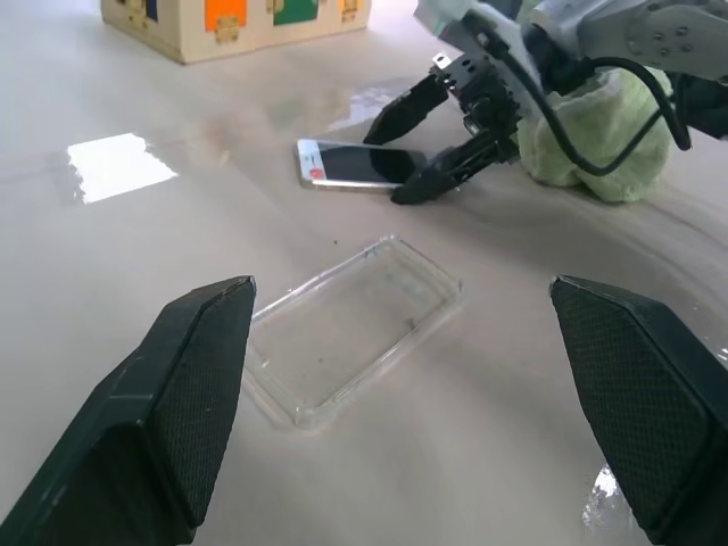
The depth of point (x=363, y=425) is 7 in.
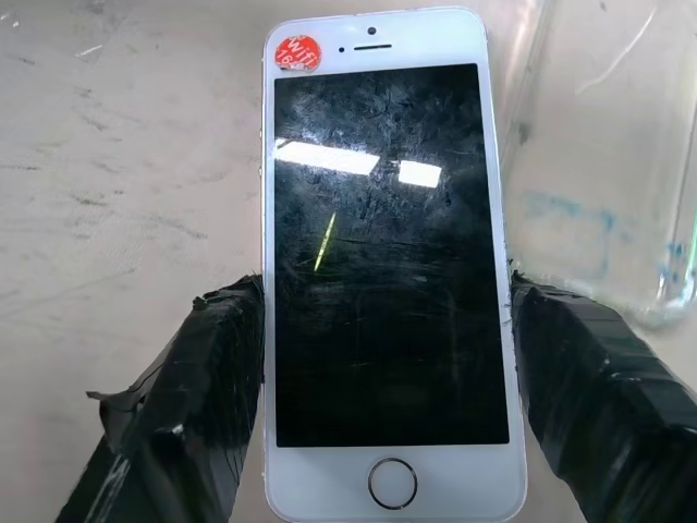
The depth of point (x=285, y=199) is 4 in.
